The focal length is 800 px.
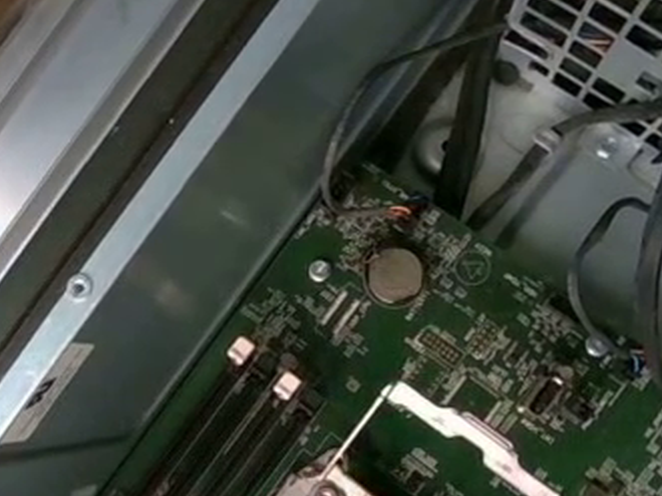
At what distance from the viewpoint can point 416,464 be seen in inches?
11.08

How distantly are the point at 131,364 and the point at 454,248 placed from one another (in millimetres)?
127

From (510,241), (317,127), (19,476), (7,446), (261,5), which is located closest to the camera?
(261,5)

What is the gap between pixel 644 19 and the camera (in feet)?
0.787

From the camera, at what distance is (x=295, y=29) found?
0.154 m

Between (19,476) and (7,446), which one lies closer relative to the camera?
(7,446)

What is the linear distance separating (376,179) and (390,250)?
1.12 inches

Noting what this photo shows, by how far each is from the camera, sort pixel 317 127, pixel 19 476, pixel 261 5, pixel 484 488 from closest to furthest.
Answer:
pixel 261 5
pixel 19 476
pixel 317 127
pixel 484 488

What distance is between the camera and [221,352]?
28.9cm

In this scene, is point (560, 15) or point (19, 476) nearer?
point (19, 476)

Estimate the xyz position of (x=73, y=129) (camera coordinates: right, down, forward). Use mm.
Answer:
(-107, -49, 327)

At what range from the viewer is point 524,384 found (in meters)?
0.284

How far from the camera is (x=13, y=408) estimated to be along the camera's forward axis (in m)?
0.145

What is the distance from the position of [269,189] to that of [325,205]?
0.185ft

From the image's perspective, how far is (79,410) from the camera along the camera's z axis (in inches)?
8.35

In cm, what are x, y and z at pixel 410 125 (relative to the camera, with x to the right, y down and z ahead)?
(3.0, -4.6, 31.7)

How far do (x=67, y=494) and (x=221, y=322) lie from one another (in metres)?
0.082

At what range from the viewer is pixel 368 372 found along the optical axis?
28.8 centimetres

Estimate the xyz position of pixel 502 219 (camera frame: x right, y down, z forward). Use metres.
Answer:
(0.064, -0.010, 0.310)

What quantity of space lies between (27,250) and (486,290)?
0.183m

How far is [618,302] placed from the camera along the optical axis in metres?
0.297

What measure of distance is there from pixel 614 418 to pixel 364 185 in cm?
12.0

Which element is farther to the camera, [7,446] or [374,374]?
[374,374]
